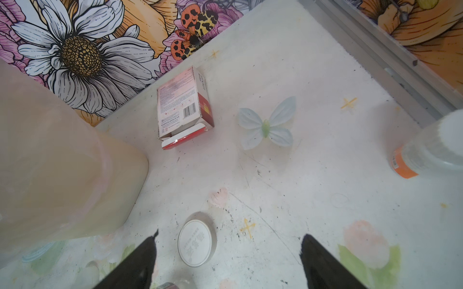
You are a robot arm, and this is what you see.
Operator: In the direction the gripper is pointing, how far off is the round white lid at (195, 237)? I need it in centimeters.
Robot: 11.4 cm more.
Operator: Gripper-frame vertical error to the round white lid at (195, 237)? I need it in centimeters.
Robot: It's 14.6 cm down in the gripper's frame.
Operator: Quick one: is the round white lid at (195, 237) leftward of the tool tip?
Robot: yes
